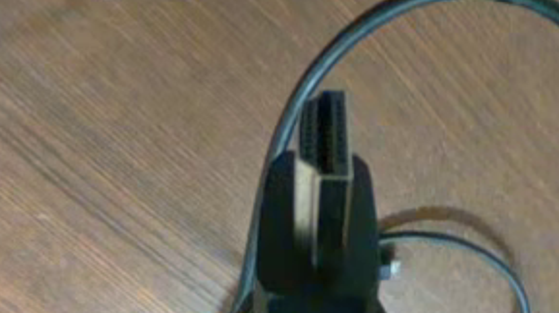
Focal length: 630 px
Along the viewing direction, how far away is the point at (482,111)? about 13.9 in
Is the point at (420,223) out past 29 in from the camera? no
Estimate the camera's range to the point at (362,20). about 12.8 in
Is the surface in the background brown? Yes, it is brown.
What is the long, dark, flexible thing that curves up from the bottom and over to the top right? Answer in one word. Cable
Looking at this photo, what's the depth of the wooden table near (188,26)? about 12.7 in
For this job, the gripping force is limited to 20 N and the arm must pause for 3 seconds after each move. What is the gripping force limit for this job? 20 N
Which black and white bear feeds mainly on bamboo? The giant panda
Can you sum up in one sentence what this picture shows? A black gripper points over a brown wood-grain surface, with a dark cable curving behind it and a thinner one at the right.
